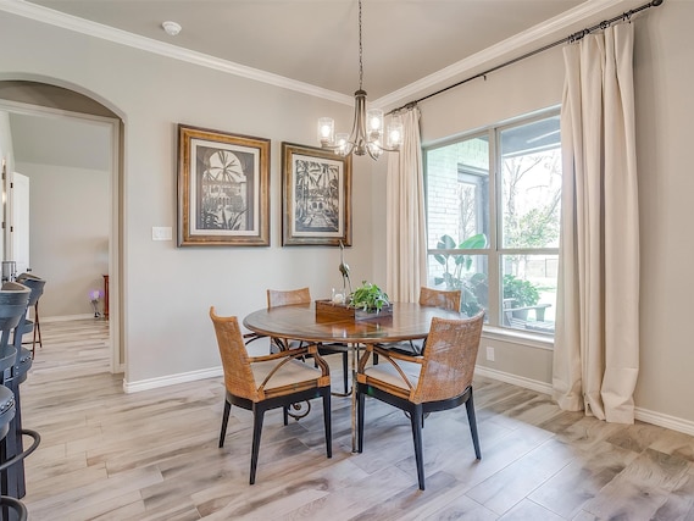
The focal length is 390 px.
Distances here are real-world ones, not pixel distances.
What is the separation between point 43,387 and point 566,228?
13.9 feet

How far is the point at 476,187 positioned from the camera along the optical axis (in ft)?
12.0

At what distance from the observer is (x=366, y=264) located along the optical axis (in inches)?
177

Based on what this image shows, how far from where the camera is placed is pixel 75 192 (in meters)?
6.49

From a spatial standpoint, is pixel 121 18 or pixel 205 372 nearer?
pixel 121 18

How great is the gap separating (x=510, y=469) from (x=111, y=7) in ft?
12.2

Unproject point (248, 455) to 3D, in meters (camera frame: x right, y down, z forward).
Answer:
(-0.54, 1.06, 2.13)

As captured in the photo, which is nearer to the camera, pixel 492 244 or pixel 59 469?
pixel 59 469

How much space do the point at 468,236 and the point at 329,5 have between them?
2221 mm

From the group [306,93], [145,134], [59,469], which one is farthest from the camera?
[306,93]

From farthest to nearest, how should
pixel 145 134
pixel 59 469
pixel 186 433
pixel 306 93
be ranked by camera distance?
pixel 306 93 > pixel 145 134 > pixel 186 433 > pixel 59 469

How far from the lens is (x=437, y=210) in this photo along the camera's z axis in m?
3.99

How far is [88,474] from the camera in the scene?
1965mm

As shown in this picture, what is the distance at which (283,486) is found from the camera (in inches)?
73.0

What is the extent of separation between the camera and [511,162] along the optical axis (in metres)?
3.37

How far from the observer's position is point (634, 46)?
98.8 inches

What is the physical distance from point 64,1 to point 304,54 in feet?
5.47

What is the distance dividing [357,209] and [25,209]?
4.49 metres

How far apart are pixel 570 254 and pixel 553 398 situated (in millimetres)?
1056

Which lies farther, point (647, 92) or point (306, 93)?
point (306, 93)

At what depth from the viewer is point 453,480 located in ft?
6.21

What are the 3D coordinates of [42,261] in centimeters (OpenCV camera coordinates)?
(-480, 2, 620)

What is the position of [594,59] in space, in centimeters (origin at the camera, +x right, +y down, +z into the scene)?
(163, -132, 258)
